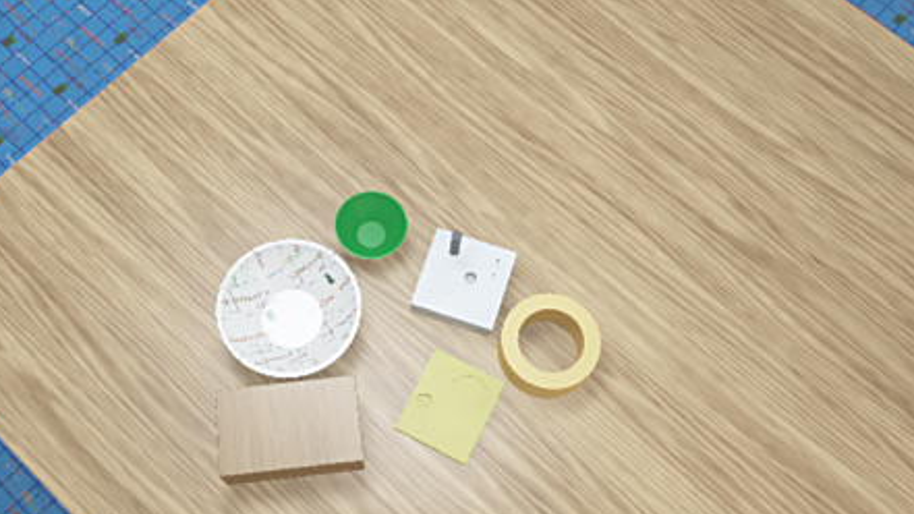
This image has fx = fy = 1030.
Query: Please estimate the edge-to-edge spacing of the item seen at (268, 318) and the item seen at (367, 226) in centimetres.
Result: 2.0 centimetres
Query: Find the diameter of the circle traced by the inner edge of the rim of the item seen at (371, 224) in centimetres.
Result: 8.5 centimetres
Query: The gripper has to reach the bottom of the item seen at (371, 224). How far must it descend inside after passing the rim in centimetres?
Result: 3.2 centimetres
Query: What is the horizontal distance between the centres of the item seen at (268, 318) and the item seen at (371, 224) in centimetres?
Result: 14.2 centimetres
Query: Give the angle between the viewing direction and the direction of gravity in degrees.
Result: 21°
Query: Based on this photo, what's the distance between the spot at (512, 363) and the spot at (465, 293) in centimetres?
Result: 10.4 centimetres
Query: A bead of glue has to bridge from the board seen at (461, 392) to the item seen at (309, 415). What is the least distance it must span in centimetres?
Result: 3.8 centimetres
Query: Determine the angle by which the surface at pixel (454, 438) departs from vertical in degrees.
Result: 90°
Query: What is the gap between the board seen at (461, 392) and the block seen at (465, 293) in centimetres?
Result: 3.5 centimetres
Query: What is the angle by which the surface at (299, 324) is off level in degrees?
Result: 0°
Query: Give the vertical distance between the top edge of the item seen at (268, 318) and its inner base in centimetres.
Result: 4.4 centimetres
